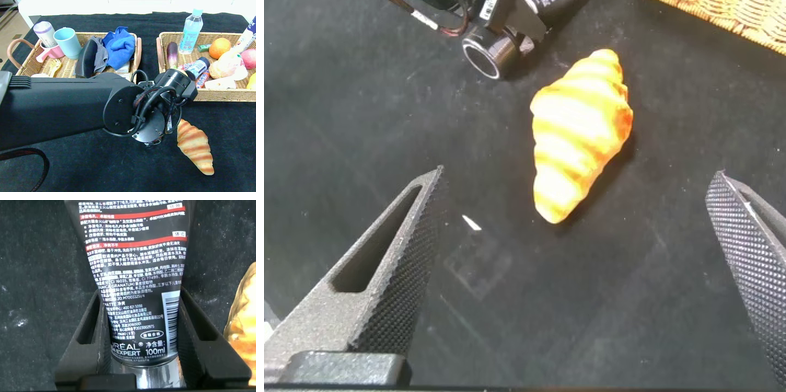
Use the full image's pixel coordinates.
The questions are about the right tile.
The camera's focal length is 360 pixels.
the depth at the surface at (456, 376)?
11.4 in.
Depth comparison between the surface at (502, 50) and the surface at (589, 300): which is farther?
The surface at (502, 50).
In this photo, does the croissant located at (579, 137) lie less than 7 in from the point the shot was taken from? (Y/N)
N.
